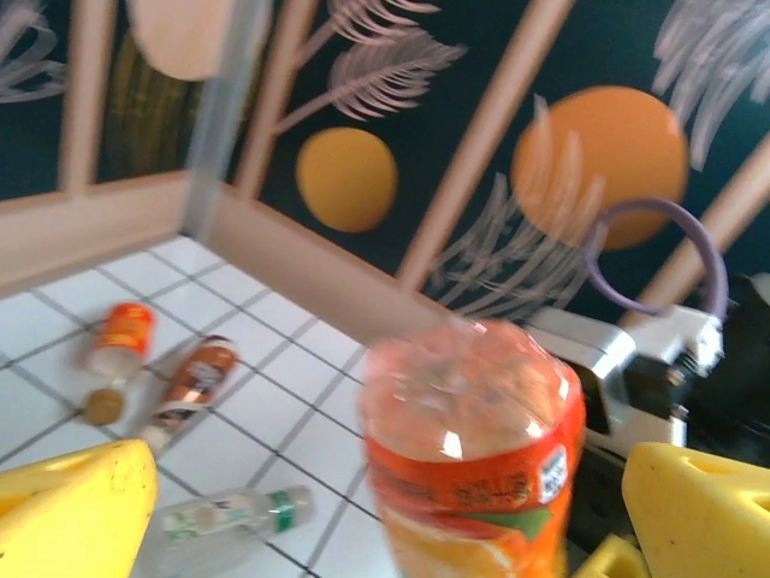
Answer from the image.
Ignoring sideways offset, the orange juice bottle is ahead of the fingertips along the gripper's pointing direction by 2 centimetres.
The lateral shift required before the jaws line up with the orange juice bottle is 2 centimetres to the right.
